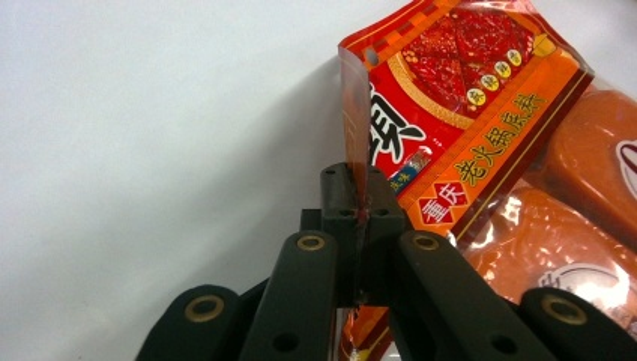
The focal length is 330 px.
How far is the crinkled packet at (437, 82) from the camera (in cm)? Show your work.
Actual span ≈ 8.9 cm
Edge pixels: (374, 24), (527, 165)
Apparent span = √((527 − 374)² + (165 − 24)²) = 208 px
Depth = focal length × actual span ÷ apparent span = 330 × 8.9 ÷ 208 = 14.1 cm
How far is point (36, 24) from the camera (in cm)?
14.6
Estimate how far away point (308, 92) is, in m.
0.148
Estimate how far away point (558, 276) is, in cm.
9.8
